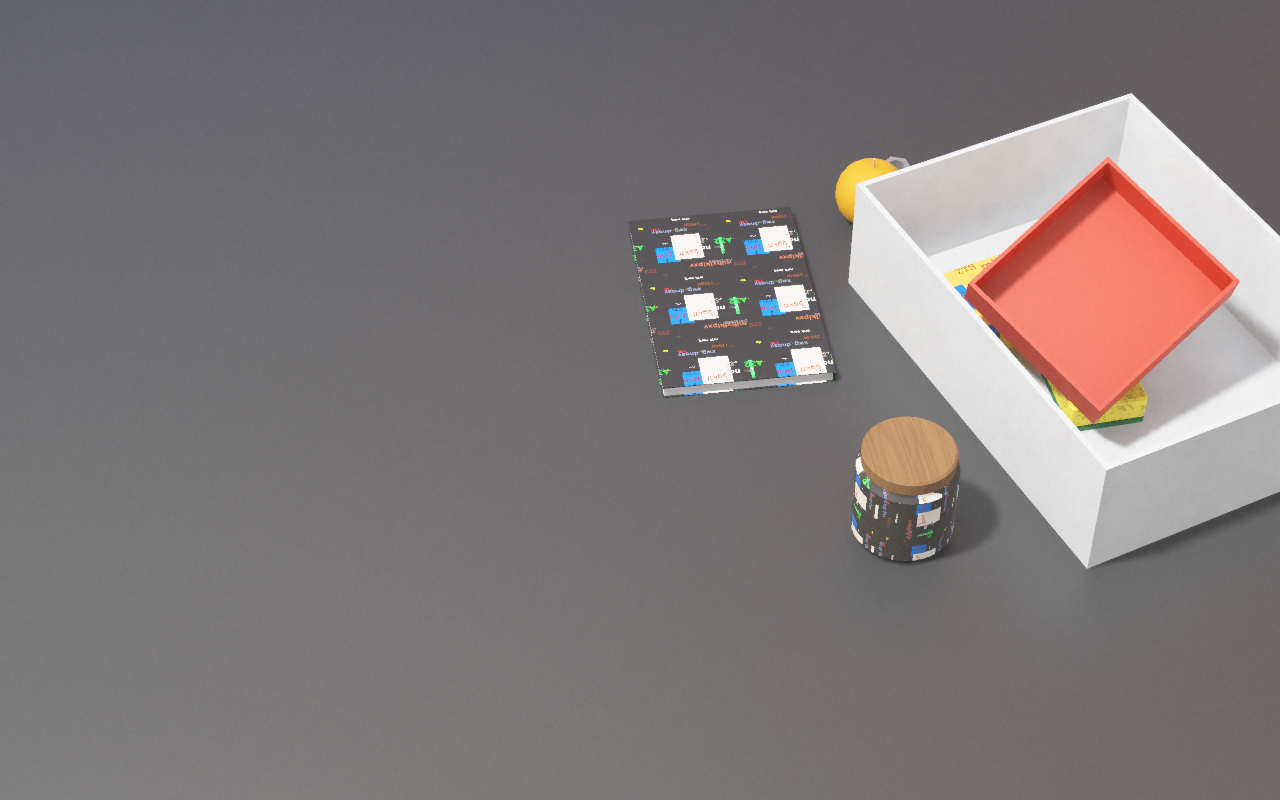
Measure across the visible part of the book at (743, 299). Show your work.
Real size ≈ 15.8 cm
Opposite edges: (645, 309), (813, 293)
Apparent size = sqrt((813 - 645)^2 + (309 - 293)^2) = 169 px
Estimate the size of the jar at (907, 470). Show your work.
Real size ≈ 11.9 cm
Opposite edges: (896, 559), (914, 417)
Apparent size = sqrt((914 - 896)^2 + (559 - 417)^2) = 143 px
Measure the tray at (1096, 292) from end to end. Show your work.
Real size ≈ 18.3 cm
Opposite edges: (1026, 358), (1174, 219)
Apparent size = sqrt((1174 - 1026)^2 + (358 - 219)^2) = 203 px
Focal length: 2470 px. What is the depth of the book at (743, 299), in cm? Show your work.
Distance = focal length * real size / apparent size = 2470 * 15.8 / 169 = 230.9 cm
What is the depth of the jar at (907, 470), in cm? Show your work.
Distance = focal length * real size / apparent size = 2470 * 11.9 / 143 = 205.5 cm
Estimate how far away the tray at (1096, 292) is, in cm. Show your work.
Distance = focal length * real size / apparent size = 2470 * 18.3 / 203 = 222.7 cm
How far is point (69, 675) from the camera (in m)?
1.99
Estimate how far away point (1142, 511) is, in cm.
205.7
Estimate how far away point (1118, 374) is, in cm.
216.8
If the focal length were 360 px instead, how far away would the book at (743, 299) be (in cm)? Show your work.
Distance = focal length * real size / apparent size = 360 * 15.8 / 169 = 33.7 cm
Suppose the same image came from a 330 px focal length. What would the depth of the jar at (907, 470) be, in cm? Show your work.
Distance = focal length * real size / apparent size = 330 * 11.9 / 143 = 27.5 cm
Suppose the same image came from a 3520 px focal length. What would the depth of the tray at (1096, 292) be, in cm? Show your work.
Distance = focal length * real size / apparent size = 3520 * 18.3 / 203 = 317.3 cm
